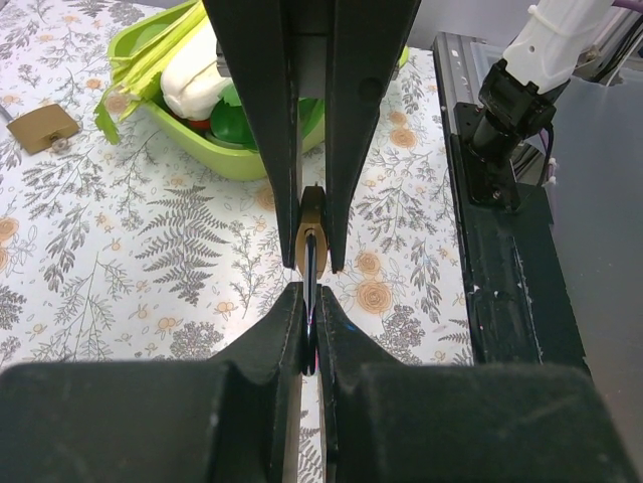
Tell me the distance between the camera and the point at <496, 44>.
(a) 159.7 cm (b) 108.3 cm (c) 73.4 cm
(c) 73.4 cm
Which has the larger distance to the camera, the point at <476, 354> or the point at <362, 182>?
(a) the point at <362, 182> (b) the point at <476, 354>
(a) the point at <362, 182>
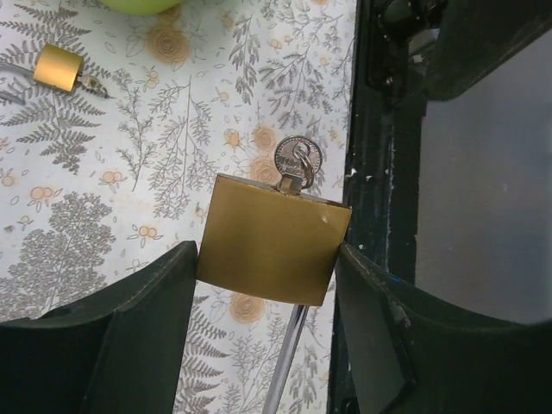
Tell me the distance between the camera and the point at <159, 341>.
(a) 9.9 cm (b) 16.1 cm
(a) 9.9 cm
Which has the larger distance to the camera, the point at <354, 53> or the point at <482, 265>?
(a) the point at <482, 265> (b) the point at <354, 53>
(a) the point at <482, 265>
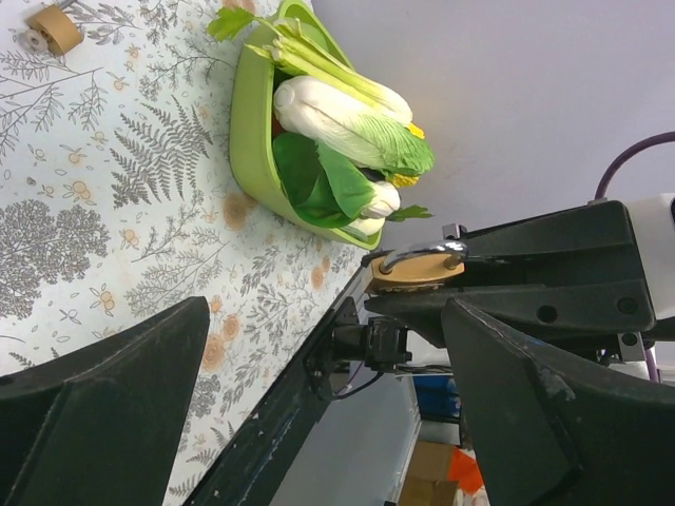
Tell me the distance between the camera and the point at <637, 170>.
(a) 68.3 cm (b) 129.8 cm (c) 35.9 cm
(a) 68.3 cm
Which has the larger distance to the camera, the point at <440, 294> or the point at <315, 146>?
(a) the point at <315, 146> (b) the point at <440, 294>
(a) the point at <315, 146>
